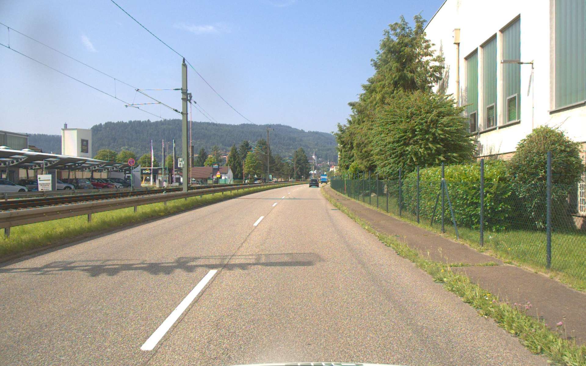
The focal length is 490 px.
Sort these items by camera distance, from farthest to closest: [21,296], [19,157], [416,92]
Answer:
[19,157] > [416,92] > [21,296]

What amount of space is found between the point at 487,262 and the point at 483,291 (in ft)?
8.62

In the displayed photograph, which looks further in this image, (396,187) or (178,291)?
(396,187)

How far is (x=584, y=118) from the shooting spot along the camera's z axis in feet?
47.6

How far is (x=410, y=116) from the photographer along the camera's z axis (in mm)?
20231

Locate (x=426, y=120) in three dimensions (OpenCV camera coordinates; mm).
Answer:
(5145, -2292, 19693)

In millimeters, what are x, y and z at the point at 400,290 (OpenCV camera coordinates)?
(1443, 1477, 6915)

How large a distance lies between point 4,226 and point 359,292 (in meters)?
7.18

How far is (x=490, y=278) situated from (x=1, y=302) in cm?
661

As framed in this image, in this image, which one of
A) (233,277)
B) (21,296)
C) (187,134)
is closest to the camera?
(21,296)

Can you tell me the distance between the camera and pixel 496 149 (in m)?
21.4

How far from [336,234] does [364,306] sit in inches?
302

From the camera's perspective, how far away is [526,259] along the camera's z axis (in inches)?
341

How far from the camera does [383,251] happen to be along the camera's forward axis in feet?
35.1

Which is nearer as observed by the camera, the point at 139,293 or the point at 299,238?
the point at 139,293

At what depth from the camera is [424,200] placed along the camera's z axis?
16.6m

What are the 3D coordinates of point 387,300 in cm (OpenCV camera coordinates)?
(115, 148, 633)

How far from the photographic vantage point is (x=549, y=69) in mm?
16564

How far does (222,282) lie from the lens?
734 cm

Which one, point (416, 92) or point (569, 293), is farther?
point (416, 92)

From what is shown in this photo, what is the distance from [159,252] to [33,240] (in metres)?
2.63

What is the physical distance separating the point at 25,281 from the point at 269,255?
4390 mm

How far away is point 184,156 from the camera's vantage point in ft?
118
